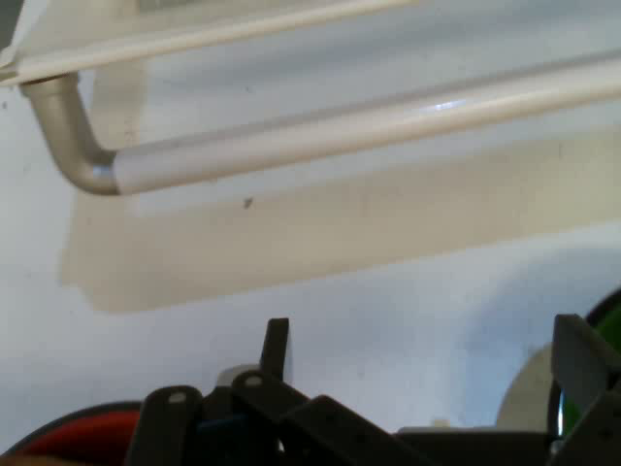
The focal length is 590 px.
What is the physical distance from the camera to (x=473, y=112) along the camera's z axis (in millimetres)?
226

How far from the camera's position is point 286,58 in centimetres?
39.3

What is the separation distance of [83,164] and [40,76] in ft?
0.11

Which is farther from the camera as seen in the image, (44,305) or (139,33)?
(44,305)

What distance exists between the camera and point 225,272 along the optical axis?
1.100 feet

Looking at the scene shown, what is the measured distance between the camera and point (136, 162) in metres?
0.22

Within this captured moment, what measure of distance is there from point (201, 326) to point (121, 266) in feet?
0.20

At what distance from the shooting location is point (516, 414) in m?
0.29

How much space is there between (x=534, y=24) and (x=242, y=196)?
0.722 ft

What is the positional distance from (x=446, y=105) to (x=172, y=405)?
0.16 m

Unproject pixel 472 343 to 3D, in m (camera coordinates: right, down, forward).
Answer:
(0.084, 0.058, 0.306)

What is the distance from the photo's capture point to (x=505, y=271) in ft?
1.05

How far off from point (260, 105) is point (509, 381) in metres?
0.22

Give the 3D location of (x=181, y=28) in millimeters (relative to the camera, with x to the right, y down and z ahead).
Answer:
(-46, -72, 209)

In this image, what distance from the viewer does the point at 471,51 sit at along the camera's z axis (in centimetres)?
38.1

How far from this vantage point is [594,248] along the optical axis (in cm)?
32.1

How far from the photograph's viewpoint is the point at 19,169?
376mm

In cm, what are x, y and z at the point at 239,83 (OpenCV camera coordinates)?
(-4.7, -9.8, 38.8)

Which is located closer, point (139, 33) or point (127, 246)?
point (139, 33)

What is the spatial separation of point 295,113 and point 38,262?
7.07 inches
